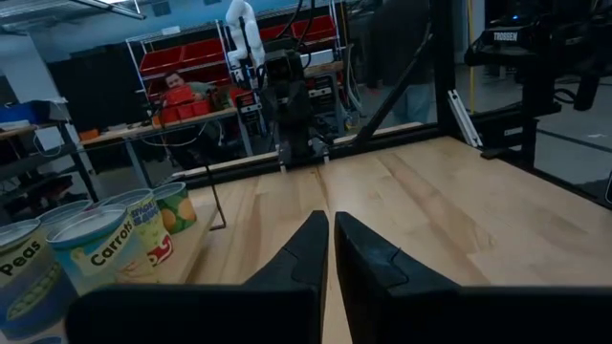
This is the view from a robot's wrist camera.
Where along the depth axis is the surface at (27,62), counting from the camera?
396.5 cm.

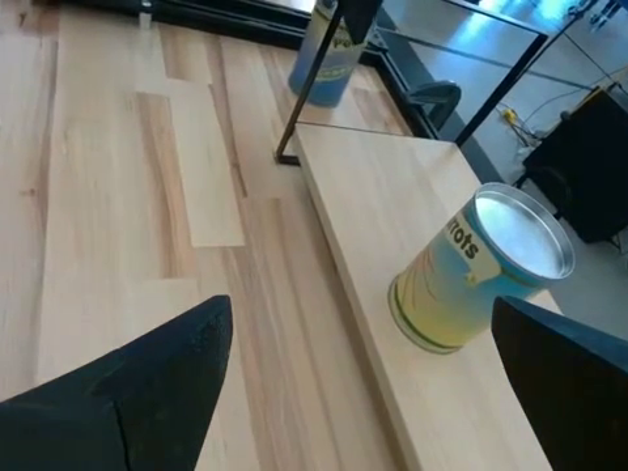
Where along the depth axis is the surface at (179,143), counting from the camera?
38.0 cm.

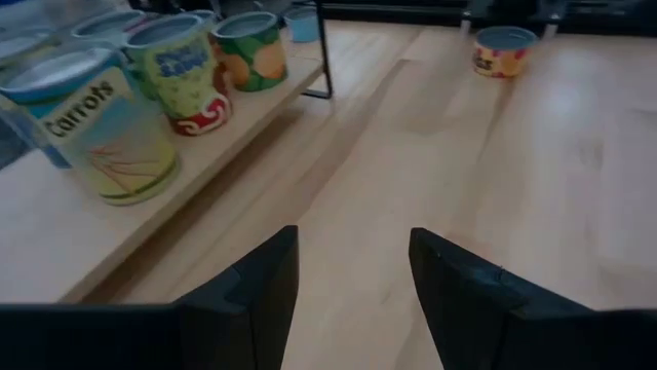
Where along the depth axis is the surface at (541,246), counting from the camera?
23.1 cm.

